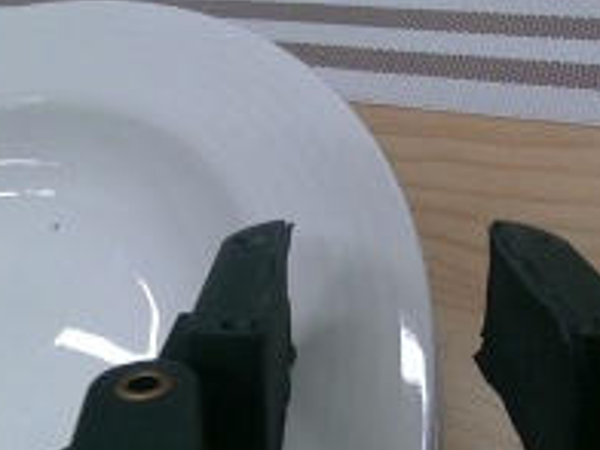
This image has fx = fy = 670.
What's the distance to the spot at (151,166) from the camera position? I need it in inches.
It's roughly 6.2 in from the lens.
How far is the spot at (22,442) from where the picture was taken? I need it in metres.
Looks like 0.147 m.
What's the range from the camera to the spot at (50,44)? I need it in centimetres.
The depth is 17.7 cm.
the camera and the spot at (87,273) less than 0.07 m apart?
No.
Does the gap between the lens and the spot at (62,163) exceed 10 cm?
Yes.
